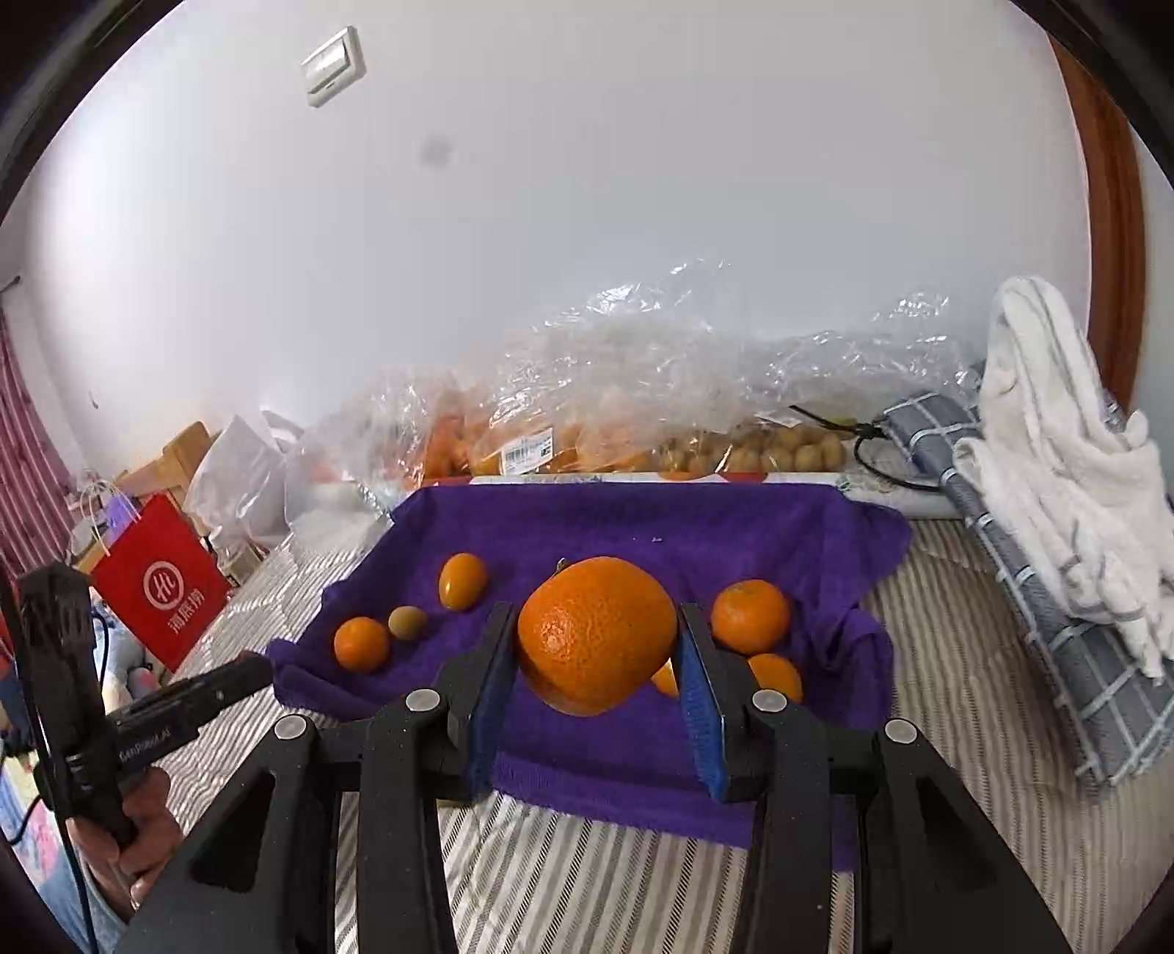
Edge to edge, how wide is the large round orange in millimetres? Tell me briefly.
About 39 millimeters.
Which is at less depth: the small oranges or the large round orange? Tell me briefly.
The large round orange is closest.
